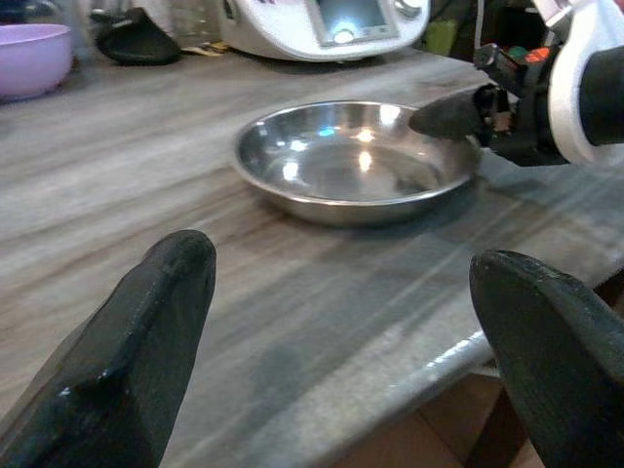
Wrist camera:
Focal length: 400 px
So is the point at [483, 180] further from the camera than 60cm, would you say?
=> No.
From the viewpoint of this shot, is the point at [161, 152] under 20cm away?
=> No.
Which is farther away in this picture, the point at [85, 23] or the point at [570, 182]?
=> The point at [85, 23].
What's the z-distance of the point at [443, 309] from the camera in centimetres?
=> 17.9cm.
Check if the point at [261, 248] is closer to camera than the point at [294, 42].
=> Yes.
